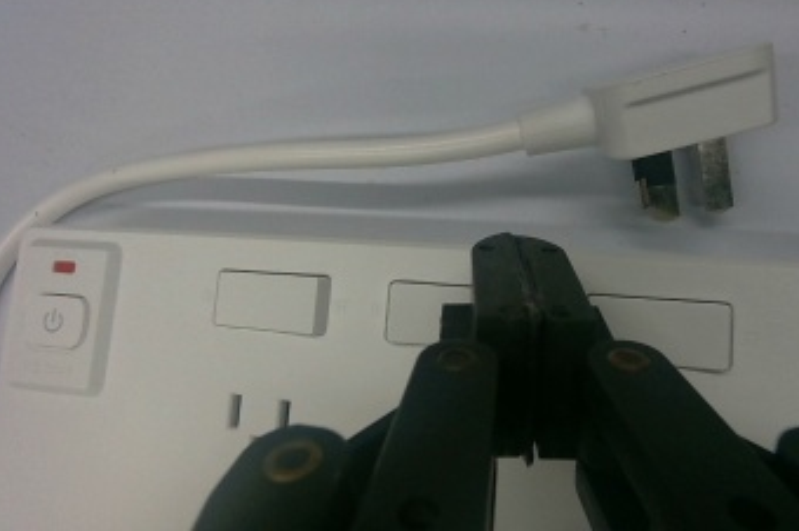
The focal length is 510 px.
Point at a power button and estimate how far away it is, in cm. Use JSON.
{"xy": [57, 311], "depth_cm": 12.9}
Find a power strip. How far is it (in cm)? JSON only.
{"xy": [193, 339], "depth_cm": 12.3}
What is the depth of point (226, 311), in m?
0.122
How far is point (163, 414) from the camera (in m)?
0.123
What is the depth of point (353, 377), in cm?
11.5
